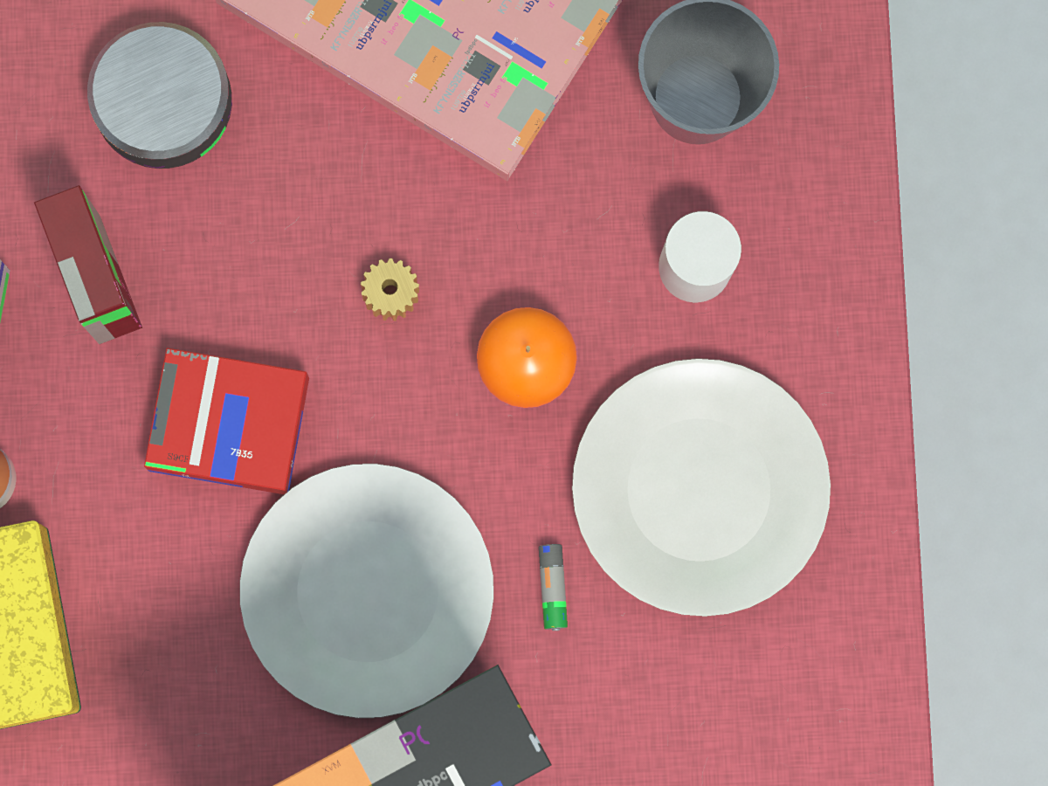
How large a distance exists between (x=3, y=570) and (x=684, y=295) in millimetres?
436

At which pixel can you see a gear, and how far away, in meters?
[386, 279], 1.594 meters

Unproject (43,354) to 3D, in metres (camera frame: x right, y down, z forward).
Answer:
(-0.292, -0.024, 1.604)

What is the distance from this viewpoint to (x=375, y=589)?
158.5 centimetres

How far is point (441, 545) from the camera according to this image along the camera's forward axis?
1.584 metres

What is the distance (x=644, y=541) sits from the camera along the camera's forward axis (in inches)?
62.64

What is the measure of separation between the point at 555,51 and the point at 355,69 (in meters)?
0.123

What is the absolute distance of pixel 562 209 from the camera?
1623mm

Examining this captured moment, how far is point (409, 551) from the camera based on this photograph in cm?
158.9

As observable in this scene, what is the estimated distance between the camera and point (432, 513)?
1583 millimetres

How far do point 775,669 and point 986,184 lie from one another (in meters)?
0.786

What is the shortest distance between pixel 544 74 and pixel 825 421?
27.2cm

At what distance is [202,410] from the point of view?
5.158 feet

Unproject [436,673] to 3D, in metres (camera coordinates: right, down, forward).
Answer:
(-0.052, 0.166, 1.569)

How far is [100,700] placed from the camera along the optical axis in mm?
1577
